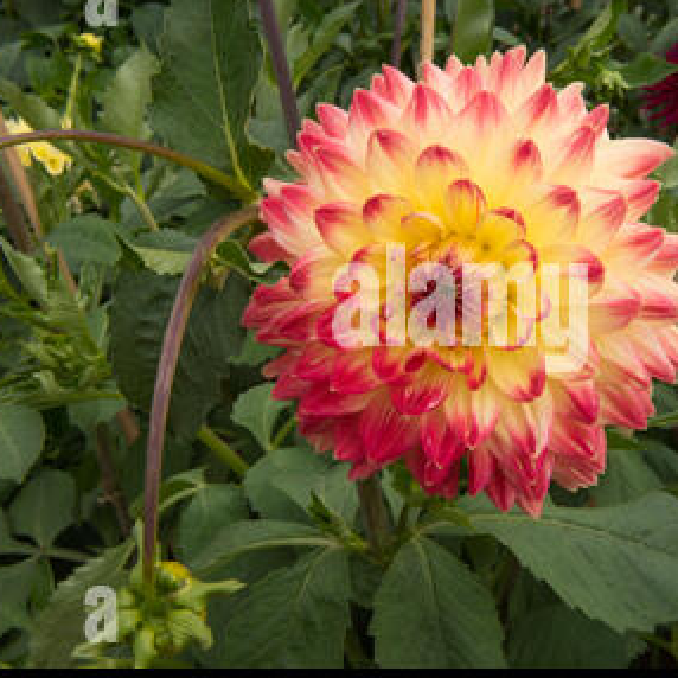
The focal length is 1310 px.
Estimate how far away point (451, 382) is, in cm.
44.1
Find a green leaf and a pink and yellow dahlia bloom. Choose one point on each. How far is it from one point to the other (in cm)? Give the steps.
Green leaf: at (610, 558), depth ~ 54.7 cm
Pink and yellow dahlia bloom: at (453, 219), depth ~ 44.2 cm
Gap in the image plane ~ 14.7 cm
Depth gap = 54.7 - 44.2 = 10.5 cm
Total distance = sqrt(gap in the image plane**2 + depth gap**2) = sqrt(14.7**2 + 10.5**2) = 18.1 cm
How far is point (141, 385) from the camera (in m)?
0.490
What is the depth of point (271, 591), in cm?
54.6
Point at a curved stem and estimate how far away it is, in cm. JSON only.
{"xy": [167, 373], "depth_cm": 43.4}
